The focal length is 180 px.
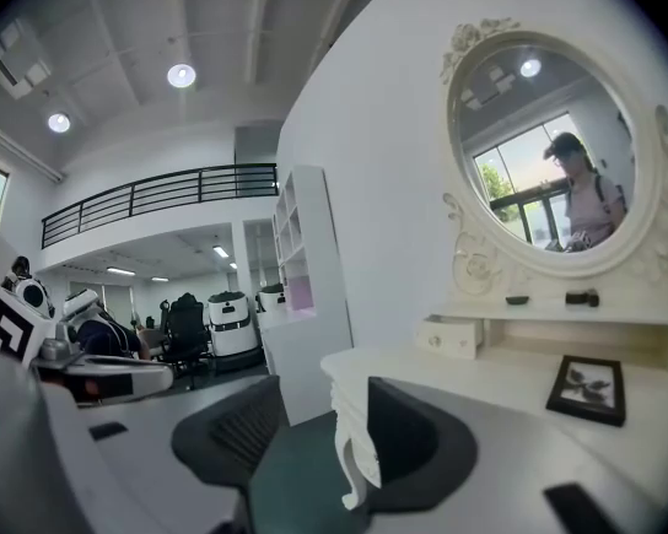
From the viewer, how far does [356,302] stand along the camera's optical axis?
119.9 cm

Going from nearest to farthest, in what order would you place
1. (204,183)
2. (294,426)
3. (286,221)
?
(294,426) → (286,221) → (204,183)

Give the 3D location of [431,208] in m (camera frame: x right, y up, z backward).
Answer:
(0.351, 0.215, -0.623)

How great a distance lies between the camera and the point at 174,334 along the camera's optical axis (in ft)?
6.75

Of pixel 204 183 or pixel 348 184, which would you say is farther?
pixel 204 183

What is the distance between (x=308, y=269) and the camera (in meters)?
1.24

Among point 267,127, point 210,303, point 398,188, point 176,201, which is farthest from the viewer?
point 267,127

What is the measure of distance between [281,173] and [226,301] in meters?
2.32

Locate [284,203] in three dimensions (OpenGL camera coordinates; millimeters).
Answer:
(-482, 635, -1750)

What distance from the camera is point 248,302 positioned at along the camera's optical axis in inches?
109.79

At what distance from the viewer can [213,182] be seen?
303.6 cm

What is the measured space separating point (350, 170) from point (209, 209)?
292.1 cm

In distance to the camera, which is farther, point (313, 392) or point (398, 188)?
point (313, 392)

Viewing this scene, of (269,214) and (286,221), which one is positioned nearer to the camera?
(286,221)

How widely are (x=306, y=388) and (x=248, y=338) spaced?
151.1 centimetres

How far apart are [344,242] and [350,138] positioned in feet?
2.17

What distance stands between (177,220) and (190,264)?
2.40 meters

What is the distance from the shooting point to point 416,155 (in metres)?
0.64

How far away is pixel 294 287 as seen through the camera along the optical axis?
68.03 inches

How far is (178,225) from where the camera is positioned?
2571 millimetres

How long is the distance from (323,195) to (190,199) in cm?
297.5

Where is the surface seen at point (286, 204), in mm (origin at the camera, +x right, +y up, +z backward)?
(-407, 552, -1557)

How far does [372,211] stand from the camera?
0.94 m
